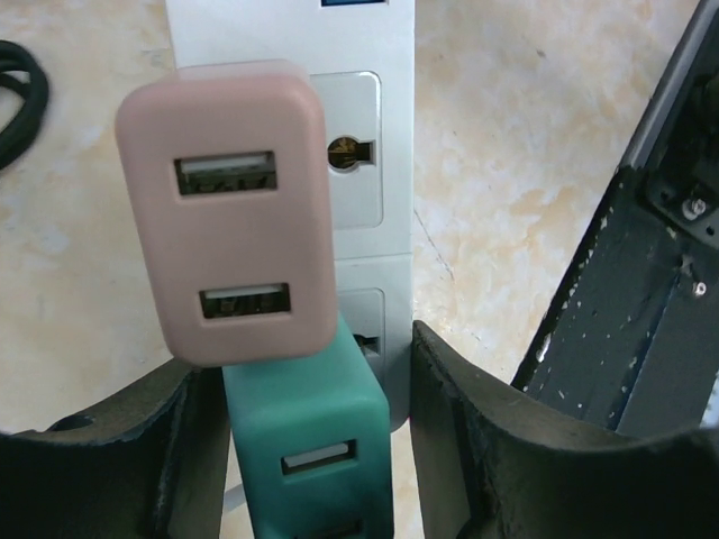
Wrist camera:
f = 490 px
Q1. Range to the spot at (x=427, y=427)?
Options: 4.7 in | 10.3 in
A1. 4.7 in

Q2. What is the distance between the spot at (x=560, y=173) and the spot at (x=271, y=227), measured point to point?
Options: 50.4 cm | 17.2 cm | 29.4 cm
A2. 29.4 cm

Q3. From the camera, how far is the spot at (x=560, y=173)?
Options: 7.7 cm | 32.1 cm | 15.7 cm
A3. 32.1 cm

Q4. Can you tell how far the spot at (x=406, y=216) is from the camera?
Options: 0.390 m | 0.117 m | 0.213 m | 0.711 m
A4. 0.117 m

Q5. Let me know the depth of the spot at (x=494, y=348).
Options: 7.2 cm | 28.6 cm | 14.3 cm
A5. 28.6 cm

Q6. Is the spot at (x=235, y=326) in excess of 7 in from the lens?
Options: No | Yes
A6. No

